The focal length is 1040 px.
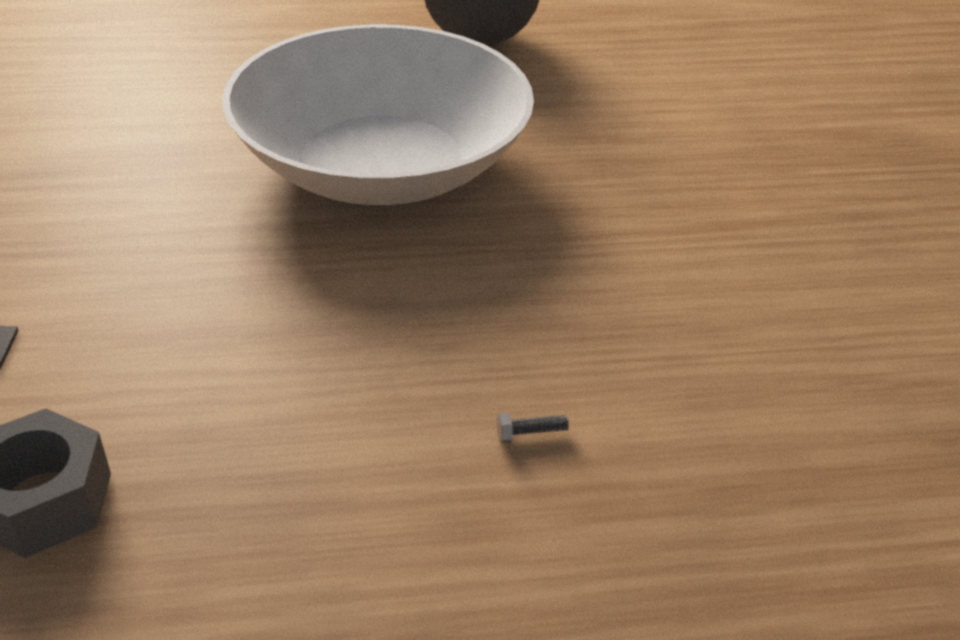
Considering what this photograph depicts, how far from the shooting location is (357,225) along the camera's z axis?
1.499ft

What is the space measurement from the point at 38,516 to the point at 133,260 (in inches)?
5.75

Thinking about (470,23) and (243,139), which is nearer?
(243,139)

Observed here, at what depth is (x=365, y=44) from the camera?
521 millimetres

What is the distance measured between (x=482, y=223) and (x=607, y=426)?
12.9cm

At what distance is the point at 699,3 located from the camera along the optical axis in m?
0.645

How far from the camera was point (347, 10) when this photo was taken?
61.9 centimetres

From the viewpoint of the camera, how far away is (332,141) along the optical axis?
50.1cm

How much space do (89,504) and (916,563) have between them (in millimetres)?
260

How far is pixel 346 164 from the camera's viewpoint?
48.6cm

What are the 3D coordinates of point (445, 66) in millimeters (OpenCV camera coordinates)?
(-17, -126, 519)

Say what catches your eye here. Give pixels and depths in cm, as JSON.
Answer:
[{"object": "nut", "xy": [58, 499], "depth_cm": 31.4}]

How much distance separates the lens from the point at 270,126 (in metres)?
0.487

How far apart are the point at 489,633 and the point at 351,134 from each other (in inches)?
10.94

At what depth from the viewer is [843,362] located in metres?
0.401

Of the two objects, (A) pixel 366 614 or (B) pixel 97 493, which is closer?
(A) pixel 366 614

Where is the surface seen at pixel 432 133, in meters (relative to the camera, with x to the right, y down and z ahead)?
(-0.023, -0.091, 0.509)
